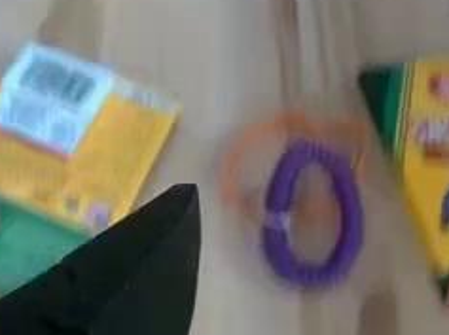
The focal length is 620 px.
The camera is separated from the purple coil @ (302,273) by 23 cm.
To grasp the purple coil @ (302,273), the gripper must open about 4 cm.
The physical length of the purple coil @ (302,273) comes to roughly 6 cm.
